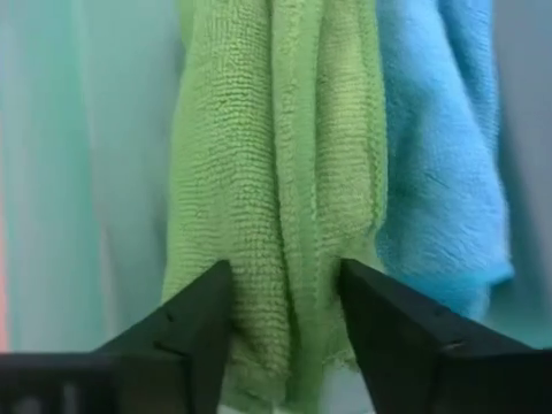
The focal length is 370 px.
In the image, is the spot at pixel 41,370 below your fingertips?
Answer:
yes
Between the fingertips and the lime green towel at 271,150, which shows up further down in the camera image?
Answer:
the fingertips
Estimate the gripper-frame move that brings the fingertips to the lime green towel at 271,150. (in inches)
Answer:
left by 0.2 / up by 1.4 / forward by 0.2
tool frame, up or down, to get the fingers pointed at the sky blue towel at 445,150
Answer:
up
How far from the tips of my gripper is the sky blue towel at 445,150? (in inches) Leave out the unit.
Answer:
2.5
